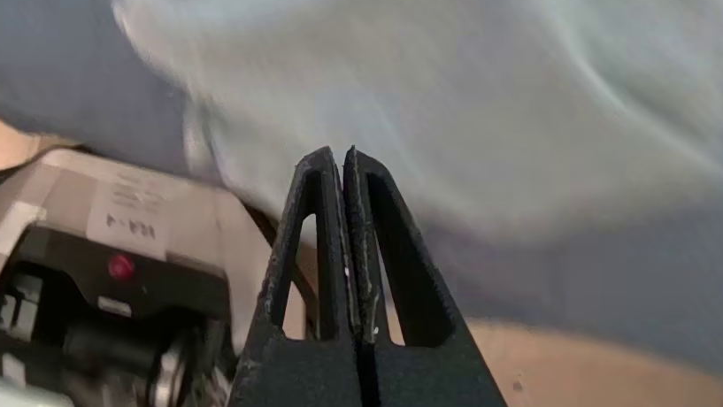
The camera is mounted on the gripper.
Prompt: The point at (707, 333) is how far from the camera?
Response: 353 millimeters

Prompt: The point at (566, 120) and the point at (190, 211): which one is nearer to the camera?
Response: the point at (566, 120)

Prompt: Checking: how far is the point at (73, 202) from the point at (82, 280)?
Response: 99 millimeters

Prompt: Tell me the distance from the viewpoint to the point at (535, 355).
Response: 1019 millimeters

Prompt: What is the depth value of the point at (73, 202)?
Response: 681 millimeters

